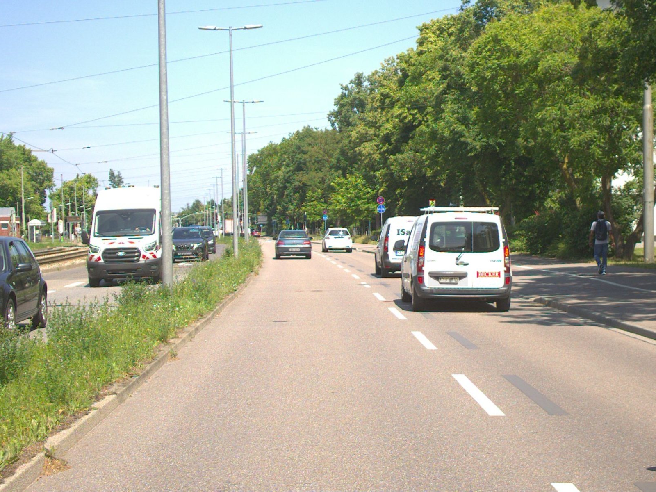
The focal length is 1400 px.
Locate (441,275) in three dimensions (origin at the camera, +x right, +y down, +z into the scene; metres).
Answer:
(1.94, 0.50, 24.02)

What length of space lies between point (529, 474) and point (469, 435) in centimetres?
179

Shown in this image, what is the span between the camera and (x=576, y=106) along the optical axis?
147 feet

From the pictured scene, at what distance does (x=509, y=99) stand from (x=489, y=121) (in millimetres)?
1803

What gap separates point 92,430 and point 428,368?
575 cm

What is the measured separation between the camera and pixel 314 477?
28.2ft

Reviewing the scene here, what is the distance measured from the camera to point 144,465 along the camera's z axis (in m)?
8.99

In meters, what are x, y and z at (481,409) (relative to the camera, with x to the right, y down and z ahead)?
(1.28, 1.35, 11.70)

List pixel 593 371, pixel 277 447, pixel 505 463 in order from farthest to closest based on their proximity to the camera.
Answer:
pixel 593 371 > pixel 277 447 > pixel 505 463

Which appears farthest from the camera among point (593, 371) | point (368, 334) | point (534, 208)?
point (534, 208)

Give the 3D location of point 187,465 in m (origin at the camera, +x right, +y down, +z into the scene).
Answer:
(-0.91, 1.41, 9.06)

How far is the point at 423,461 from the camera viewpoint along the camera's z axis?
924 cm

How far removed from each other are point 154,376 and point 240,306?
1321 centimetres

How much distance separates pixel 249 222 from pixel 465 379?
3741cm

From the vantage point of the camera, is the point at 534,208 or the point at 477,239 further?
the point at 534,208

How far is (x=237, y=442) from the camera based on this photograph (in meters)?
9.96

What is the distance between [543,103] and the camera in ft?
162

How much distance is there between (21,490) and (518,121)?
4779 cm

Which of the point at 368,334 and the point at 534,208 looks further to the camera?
the point at 534,208

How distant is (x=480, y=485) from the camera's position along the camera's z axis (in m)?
8.31

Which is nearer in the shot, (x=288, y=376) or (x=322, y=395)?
(x=322, y=395)

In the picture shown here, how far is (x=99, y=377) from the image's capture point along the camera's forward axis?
1189cm

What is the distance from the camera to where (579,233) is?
163ft
